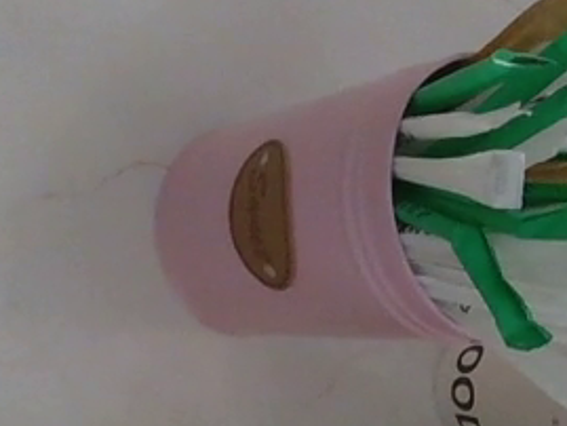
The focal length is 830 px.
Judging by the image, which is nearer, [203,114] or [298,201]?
[298,201]

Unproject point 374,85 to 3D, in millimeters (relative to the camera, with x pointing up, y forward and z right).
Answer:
(46, 308, 33)

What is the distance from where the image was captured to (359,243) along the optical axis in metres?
0.282

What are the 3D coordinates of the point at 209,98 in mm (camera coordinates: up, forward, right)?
(57, 417, -37)

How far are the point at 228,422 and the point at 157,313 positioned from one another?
0.067 meters

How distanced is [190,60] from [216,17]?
2.9 centimetres

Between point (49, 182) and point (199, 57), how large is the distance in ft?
0.341

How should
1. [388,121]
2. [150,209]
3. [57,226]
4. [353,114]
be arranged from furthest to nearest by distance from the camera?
[150,209] > [57,226] > [353,114] > [388,121]

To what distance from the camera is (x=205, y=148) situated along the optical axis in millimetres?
381

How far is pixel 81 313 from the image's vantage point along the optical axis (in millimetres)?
362

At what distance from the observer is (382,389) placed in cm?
46.7

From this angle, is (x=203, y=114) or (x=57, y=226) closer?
(x=57, y=226)

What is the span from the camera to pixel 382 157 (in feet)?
0.893

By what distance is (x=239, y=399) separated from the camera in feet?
1.338

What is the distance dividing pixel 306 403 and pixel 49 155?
18.5 cm

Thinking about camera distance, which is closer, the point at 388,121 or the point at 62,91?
the point at 388,121

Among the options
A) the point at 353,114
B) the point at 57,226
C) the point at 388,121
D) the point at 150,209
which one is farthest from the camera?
the point at 150,209

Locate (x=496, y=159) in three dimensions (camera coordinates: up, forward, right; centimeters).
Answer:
(1.4, 21.9, 5.5)

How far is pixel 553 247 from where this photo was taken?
223mm

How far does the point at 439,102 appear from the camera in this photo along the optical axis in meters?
0.260

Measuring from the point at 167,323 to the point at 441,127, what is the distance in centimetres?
18.9

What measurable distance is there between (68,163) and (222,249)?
0.083m

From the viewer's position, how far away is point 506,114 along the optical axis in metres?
0.223
